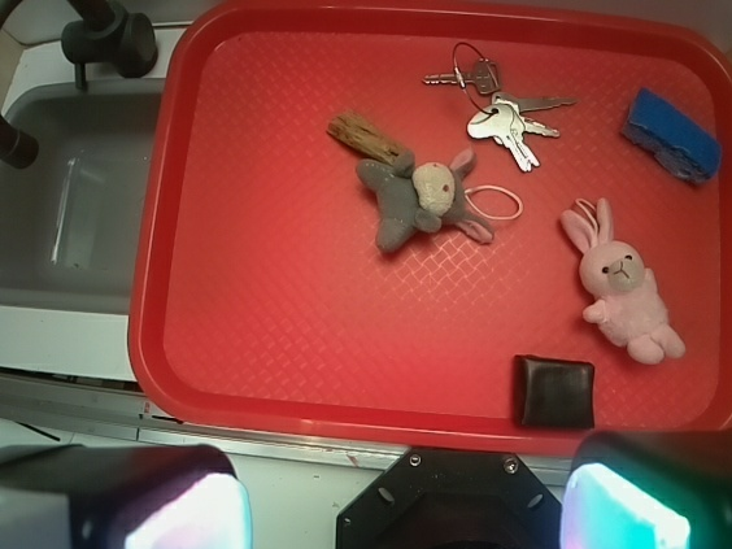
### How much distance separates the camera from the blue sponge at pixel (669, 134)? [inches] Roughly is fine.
~11 inches

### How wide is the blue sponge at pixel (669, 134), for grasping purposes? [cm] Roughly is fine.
~3 centimeters

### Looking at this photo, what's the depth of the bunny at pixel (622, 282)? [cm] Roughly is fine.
~26 centimeters

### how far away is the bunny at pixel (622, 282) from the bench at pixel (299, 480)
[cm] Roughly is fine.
~25 centimeters

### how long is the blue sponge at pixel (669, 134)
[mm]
~74 millimeters

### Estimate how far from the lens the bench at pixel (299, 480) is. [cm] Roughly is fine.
~29 centimeters

